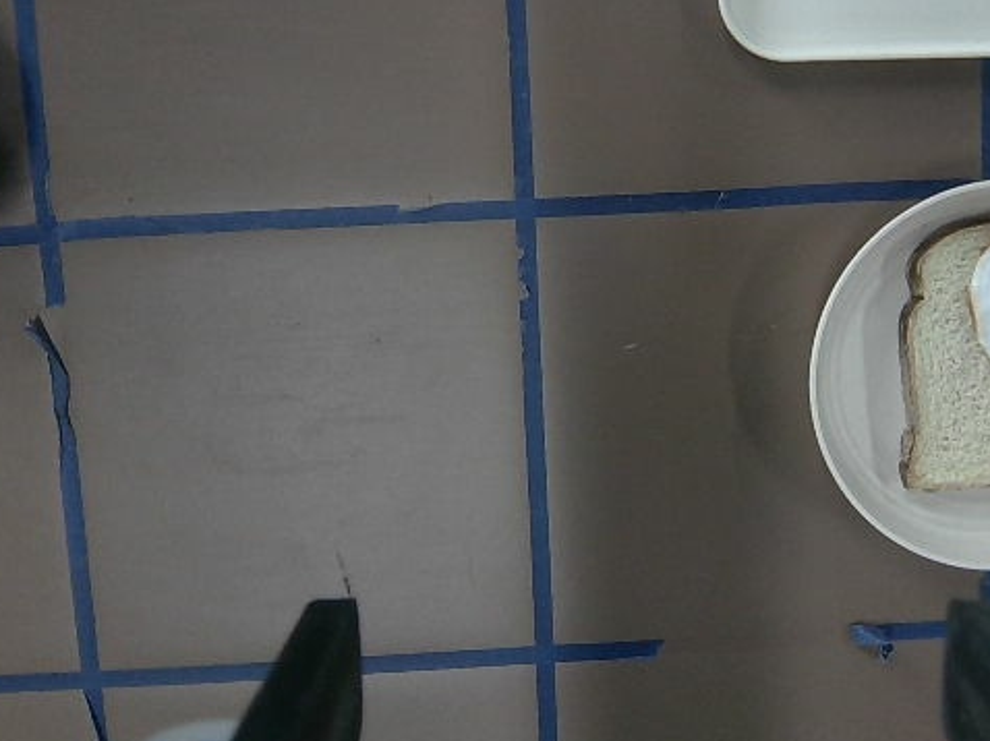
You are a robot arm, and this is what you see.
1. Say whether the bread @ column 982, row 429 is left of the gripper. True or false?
false
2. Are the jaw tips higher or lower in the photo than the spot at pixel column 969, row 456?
lower
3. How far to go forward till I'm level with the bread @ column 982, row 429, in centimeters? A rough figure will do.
33 centimeters
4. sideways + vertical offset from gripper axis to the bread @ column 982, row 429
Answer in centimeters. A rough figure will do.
19 centimeters right; 6 centimeters down
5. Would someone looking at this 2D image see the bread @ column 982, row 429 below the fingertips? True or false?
false
